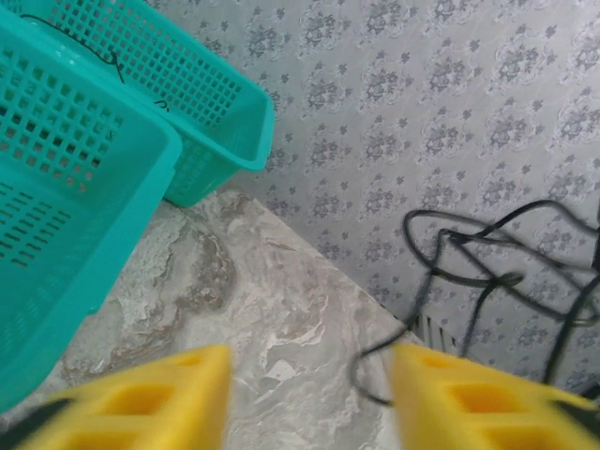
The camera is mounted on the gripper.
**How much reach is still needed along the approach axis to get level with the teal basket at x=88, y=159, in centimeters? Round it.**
Roughly 23 centimeters.

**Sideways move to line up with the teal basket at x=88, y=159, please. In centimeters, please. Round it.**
Left: 19 centimeters.

